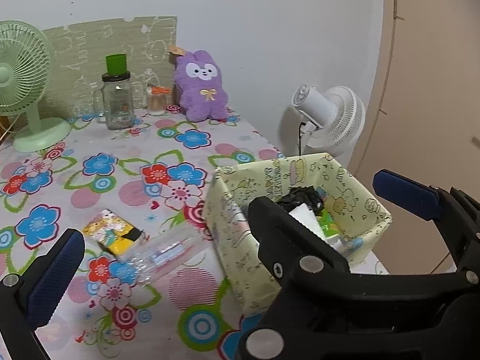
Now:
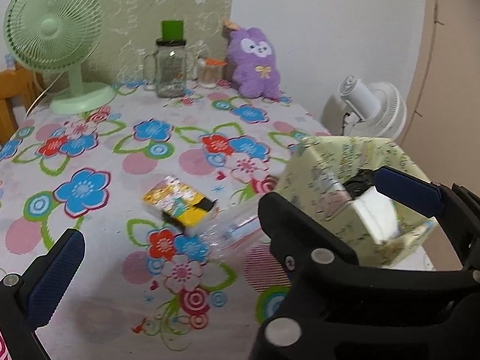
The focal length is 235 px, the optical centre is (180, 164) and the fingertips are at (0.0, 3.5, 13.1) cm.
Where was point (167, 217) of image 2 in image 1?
[102, 247]
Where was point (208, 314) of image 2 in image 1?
[136, 328]
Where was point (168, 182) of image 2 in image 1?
[103, 216]
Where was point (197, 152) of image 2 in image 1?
[136, 184]
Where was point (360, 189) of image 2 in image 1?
[286, 209]
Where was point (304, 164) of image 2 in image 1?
[216, 194]
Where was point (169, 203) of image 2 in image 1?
[101, 234]
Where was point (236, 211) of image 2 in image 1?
[159, 239]
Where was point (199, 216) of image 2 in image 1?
[126, 245]
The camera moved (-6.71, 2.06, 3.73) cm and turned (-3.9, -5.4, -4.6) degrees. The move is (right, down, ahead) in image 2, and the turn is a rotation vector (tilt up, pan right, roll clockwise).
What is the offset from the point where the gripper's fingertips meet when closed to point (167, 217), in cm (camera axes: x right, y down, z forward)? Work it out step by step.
Same point in image 1: (102, 247)
Lens distortion: too large to triangulate
Estimated depth ≈ 26.5 cm
Right of the camera = (x − centre x) × depth / focal length = (167 − 180) × 26.5 / 235 = -1.5 cm
Down from the camera = (y − centre y) × depth / focal length = (217 − 164) × 26.5 / 235 = 6.0 cm
Offset = (right, down, depth) − fingertips = (-1.5, 6.0, 26.5) − (0.0, 3.5, 13.1) = (-1.5, 2.5, 13.4) cm
Is that point where the fingertips would close? no
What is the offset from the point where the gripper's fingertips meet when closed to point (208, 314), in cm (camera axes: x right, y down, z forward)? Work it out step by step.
Same point in image 1: (136, 328)
Lens distortion: too large to triangulate
Estimated depth ≈ 18.2 cm
Right of the camera ≈ 2.6 cm
Down from the camera ≈ 13.7 cm
Offset = (right, down, depth) − fingertips = (2.6, 13.7, 18.2) − (0.0, 3.5, 13.1) = (2.6, 10.2, 5.1) cm
Is that point where the fingertips would close? no
